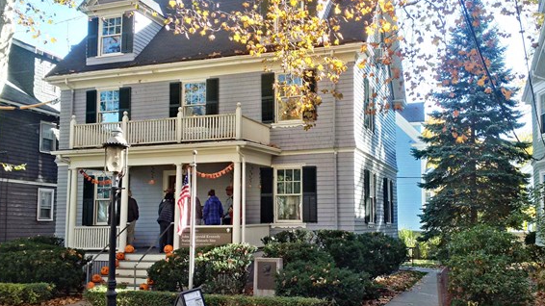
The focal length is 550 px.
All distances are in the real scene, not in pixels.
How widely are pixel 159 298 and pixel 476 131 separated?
1493 cm

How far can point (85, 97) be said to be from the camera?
1986 centimetres

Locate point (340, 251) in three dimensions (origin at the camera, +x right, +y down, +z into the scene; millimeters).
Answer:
(1662, 2416, 13315)

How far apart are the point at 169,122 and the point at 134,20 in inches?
192

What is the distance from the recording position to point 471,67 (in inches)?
428

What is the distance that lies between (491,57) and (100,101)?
49.7ft

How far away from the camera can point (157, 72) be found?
18633mm

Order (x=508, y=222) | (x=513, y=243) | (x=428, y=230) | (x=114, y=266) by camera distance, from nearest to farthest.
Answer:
1. (x=114, y=266)
2. (x=513, y=243)
3. (x=508, y=222)
4. (x=428, y=230)

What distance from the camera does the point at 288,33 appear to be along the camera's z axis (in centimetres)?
1179

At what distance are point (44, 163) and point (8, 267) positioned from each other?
1193 centimetres

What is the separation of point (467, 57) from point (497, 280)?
15.6 ft

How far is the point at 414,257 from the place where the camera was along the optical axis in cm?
2521

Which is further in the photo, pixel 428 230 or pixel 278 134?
pixel 428 230

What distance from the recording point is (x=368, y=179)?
18344 mm

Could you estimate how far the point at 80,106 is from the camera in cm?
1991

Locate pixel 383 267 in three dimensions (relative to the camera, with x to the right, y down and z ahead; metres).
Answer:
(3.18, 3.29, 15.51)

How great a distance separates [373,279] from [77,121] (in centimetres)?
1193

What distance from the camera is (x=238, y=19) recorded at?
19121mm

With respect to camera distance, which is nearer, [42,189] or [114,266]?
[114,266]

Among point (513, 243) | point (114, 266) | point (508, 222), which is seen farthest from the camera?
point (508, 222)

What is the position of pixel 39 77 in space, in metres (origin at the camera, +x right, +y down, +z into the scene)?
(-10.60, -3.45, 25.14)

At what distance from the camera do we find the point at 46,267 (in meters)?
13.7
